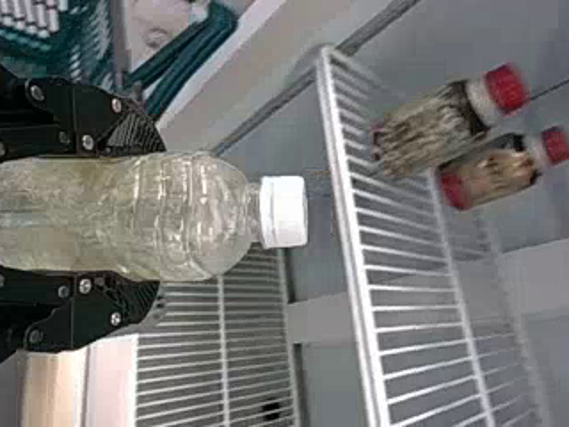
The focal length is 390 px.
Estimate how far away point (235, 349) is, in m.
0.717
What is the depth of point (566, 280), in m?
0.476
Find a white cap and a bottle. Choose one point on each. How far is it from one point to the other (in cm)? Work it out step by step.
White cap: pixel (281, 189), depth: about 15.8 cm
Bottle: pixel (498, 169), depth: about 40.7 cm
Difference in the image plane: about 22.9 cm
Depth difference = 40.7 - 15.8 = 24.9 cm
Straight-line distance = sqrt(difference in the image plane^2 + depth difference^2) = sqrt(22.9^2 + 24.9^2) = 33.8 cm
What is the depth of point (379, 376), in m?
0.278
